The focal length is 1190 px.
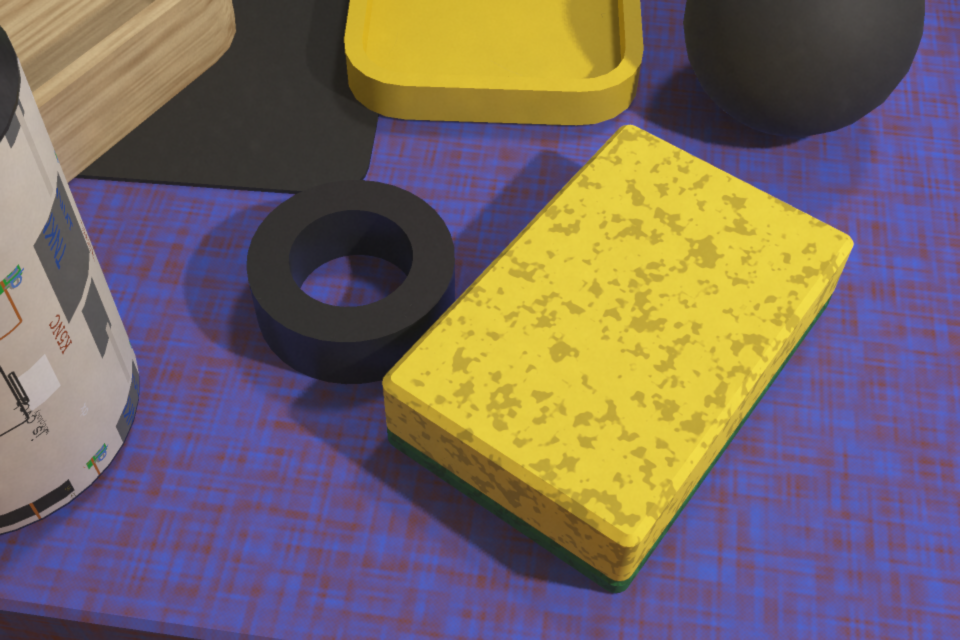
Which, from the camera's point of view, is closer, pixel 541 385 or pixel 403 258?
pixel 541 385

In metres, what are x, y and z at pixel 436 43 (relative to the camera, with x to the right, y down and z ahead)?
(-0.014, -0.087, 0.375)

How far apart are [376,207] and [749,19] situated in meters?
0.11

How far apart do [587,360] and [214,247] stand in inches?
4.60

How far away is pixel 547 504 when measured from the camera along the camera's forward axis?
26.1 cm

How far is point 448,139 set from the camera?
35.7 centimetres

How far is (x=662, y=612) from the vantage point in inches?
10.65

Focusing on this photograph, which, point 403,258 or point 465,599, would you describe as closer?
point 465,599

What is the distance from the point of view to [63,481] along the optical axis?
0.27 metres

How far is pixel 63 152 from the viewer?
0.34 metres

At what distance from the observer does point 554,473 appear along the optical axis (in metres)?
0.26

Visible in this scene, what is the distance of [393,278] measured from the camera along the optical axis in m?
0.33

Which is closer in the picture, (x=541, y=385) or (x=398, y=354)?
(x=541, y=385)

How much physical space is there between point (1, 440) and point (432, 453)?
9.5 centimetres

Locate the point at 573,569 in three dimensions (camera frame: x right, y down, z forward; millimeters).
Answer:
(22, 58, 276)

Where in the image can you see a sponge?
(614, 351)

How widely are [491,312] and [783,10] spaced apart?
0.371 ft

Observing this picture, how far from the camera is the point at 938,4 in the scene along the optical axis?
15.63 inches
